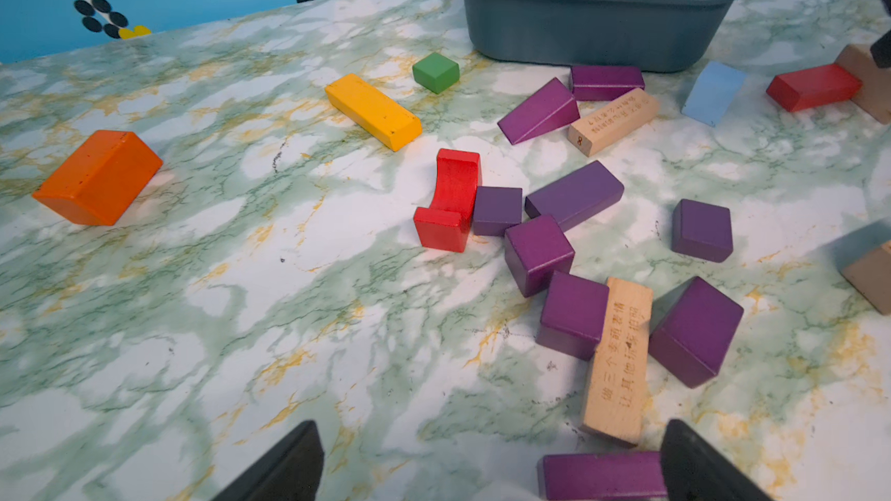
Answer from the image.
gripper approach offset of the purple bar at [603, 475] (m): 0.020
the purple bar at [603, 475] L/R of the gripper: right
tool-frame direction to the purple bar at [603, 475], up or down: down
